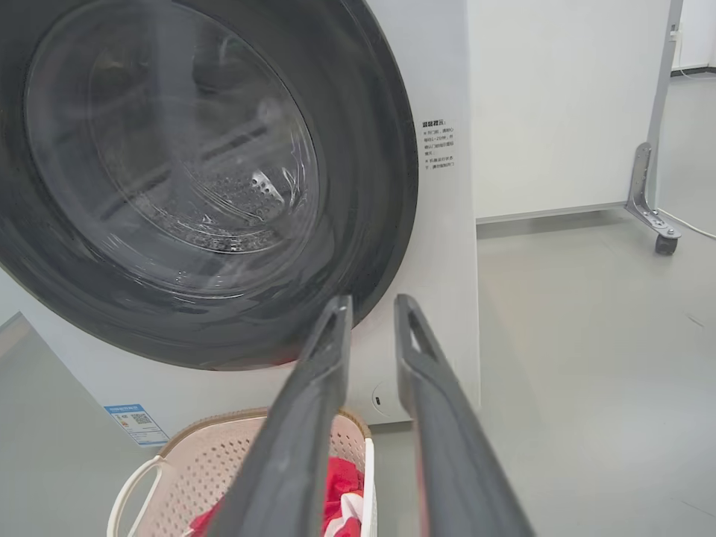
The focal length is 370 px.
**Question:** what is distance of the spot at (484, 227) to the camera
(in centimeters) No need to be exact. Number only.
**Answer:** 119

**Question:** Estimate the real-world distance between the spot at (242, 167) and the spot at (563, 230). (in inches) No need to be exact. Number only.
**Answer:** 40

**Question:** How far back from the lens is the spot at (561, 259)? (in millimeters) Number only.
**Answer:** 971

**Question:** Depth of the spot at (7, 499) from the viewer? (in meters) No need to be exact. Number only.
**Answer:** 0.66

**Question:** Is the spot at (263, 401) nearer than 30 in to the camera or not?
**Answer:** yes

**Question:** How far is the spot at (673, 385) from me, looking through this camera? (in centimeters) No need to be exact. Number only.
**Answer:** 56

